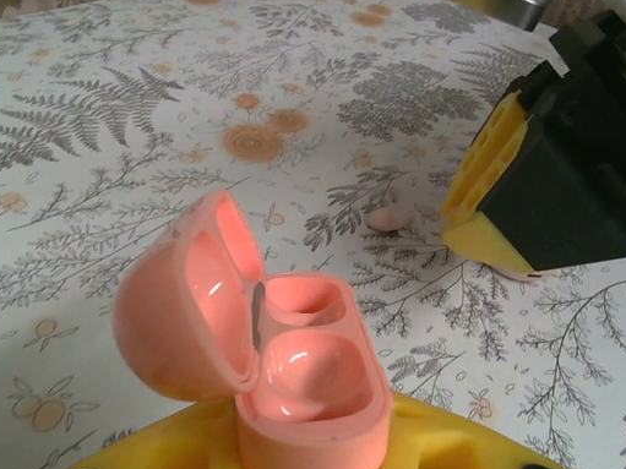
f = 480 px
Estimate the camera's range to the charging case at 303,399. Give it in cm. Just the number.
7

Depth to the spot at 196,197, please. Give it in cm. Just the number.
29

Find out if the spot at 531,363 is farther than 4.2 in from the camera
Yes.

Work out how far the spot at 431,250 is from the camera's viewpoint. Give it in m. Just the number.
0.28

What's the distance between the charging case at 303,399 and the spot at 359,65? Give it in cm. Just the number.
42

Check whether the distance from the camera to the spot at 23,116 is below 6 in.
No.

